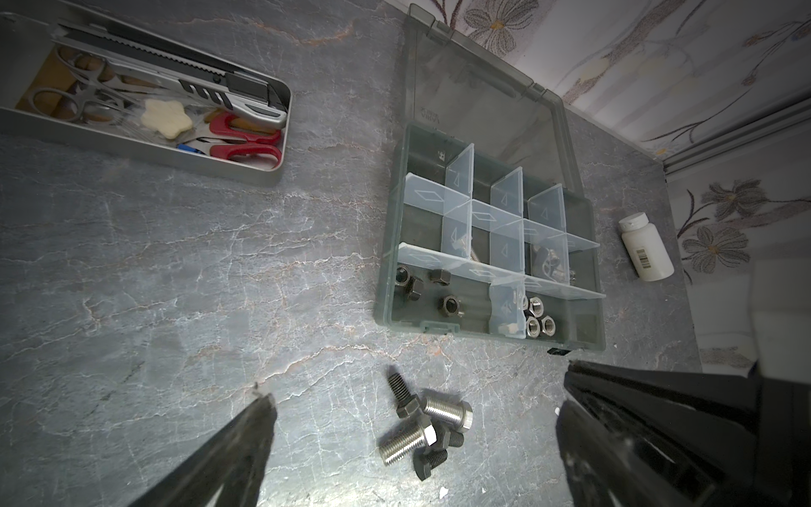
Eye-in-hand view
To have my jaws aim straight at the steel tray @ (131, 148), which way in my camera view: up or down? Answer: up
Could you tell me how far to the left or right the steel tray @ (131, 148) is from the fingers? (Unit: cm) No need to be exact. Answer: left 20 centimeters
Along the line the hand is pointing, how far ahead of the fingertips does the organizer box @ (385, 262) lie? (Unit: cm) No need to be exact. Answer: roughly 17 centimeters
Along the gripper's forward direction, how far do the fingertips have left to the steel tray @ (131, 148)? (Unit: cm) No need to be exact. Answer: roughly 15 centimeters
